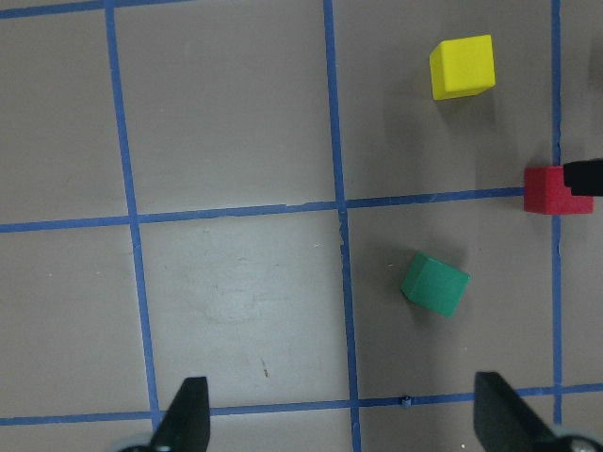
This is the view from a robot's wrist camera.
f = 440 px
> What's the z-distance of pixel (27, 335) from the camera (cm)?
It's about 52.1cm away.
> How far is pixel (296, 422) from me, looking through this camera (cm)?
Maybe 52.6cm.
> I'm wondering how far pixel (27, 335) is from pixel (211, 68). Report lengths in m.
It comes to 0.383m.
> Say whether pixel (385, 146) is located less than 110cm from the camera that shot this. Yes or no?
yes
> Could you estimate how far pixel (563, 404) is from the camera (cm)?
The camera is 51.7cm from pixel (563, 404).
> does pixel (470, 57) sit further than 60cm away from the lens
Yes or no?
no
